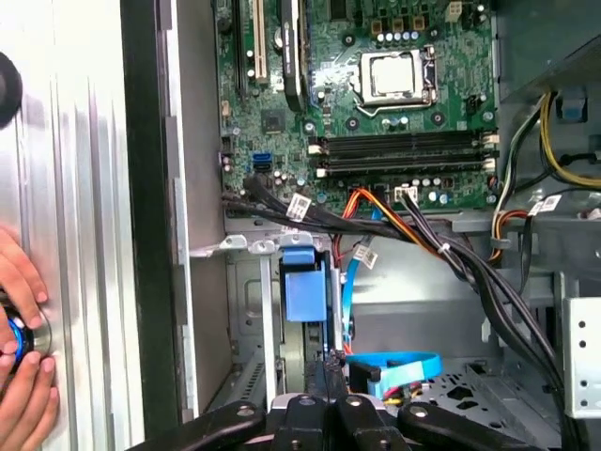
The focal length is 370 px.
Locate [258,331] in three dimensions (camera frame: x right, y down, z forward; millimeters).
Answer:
(-40, 97, 357)

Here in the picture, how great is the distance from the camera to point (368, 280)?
0.353 m

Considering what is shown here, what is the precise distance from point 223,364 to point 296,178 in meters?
0.173

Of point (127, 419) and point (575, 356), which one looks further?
point (127, 419)

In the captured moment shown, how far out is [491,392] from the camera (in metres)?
0.281

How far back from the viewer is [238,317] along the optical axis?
35.7 cm

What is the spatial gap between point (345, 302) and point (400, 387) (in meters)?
0.098

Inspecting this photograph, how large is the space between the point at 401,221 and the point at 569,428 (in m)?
0.158

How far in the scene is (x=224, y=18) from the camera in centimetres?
33.7

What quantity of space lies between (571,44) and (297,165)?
0.212 meters

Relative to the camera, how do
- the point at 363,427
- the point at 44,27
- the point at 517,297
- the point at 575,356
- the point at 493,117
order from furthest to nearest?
the point at 44,27 → the point at 493,117 → the point at 517,297 → the point at 575,356 → the point at 363,427

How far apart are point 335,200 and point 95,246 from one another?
0.245 meters

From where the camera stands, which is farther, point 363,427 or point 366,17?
point 366,17

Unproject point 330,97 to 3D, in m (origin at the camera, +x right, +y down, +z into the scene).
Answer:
(0.026, -0.119, 0.334)

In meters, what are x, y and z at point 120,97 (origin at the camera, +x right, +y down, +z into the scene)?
(-0.178, -0.131, 0.364)

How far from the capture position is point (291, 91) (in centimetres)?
26.9

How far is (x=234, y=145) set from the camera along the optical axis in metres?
0.338

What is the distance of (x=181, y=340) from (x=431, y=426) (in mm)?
132

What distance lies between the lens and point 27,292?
35.5 cm

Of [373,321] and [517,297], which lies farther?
[373,321]

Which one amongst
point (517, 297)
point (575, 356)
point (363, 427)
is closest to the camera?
point (363, 427)

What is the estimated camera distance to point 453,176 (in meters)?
0.327

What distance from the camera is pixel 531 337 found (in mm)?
232
